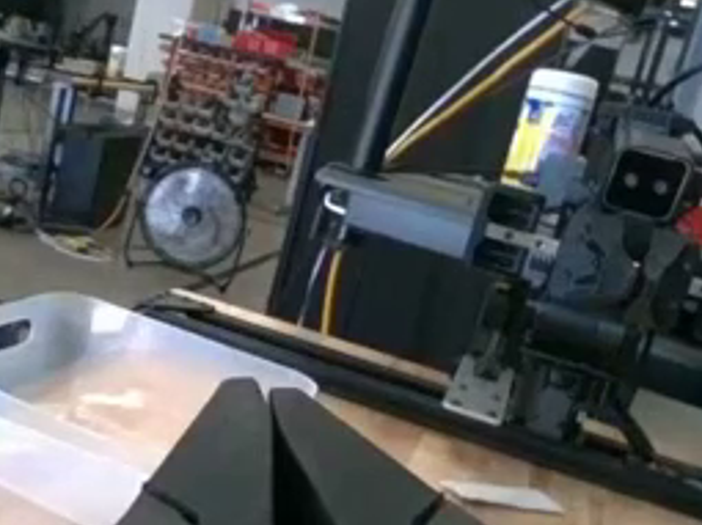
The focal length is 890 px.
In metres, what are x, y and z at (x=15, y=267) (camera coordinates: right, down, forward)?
(-1.181, 0.019, 2.991)

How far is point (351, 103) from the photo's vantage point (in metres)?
1.636

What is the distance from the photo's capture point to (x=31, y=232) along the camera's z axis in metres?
3.411

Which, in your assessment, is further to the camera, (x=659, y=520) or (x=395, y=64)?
(x=395, y=64)

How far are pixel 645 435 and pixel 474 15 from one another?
2.712 feet

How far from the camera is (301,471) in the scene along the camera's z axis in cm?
8.3

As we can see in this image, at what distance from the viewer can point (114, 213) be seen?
368.3cm

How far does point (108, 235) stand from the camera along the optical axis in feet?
12.058

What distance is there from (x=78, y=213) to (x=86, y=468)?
3.338 meters

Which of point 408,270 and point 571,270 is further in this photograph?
point 408,270

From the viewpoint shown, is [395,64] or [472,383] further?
[395,64]

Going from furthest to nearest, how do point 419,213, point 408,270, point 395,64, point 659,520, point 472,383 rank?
point 408,270 > point 395,64 > point 419,213 > point 472,383 > point 659,520

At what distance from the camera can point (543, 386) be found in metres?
0.703

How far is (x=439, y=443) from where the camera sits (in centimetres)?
65.7

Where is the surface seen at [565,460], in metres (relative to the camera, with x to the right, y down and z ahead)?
(0.150, 0.142, 0.673)

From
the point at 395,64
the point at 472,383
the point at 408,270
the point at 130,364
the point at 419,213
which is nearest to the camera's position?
the point at 130,364

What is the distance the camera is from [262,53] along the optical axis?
3759 millimetres

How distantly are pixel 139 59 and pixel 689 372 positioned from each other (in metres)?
4.097

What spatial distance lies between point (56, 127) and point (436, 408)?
317.3 centimetres

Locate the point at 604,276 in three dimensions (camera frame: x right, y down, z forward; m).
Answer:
(0.158, 0.009, 0.608)

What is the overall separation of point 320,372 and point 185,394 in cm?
15.6

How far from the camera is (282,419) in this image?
0.309 feet
